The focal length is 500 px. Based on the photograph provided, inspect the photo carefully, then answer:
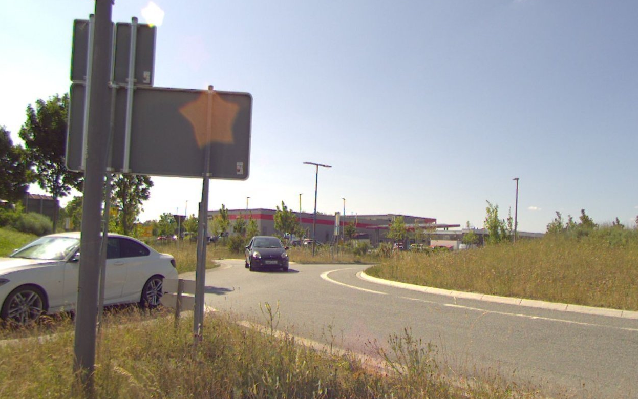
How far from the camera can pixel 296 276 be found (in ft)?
54.5

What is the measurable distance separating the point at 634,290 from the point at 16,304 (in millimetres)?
11689

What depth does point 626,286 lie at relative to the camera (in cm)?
1104

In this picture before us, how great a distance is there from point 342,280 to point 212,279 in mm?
3941

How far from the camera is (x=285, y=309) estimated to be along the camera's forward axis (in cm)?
914

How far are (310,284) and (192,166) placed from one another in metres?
8.92

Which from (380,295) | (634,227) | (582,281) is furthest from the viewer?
(634,227)

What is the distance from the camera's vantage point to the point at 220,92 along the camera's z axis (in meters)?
5.37

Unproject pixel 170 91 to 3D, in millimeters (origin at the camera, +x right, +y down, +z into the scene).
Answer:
(-1577, -1099, 5351)

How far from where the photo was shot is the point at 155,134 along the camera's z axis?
17.2 ft

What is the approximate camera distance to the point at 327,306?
9696mm

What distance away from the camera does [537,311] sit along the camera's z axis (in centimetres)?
963

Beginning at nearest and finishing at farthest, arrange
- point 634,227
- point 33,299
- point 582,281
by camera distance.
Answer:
point 33,299
point 582,281
point 634,227

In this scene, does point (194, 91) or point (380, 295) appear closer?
point (194, 91)

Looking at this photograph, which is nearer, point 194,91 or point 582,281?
point 194,91

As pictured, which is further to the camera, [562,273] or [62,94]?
[562,273]

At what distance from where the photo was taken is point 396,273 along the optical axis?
54.2 ft

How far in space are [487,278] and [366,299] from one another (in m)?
4.16

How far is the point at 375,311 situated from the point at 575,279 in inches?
234

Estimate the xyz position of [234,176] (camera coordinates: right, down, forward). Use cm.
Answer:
(-90, -23, 531)

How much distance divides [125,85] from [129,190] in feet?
42.0

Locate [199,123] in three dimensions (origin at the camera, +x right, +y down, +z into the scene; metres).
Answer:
(-1.26, -0.77, 5.34)

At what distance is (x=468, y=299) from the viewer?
36.9 ft
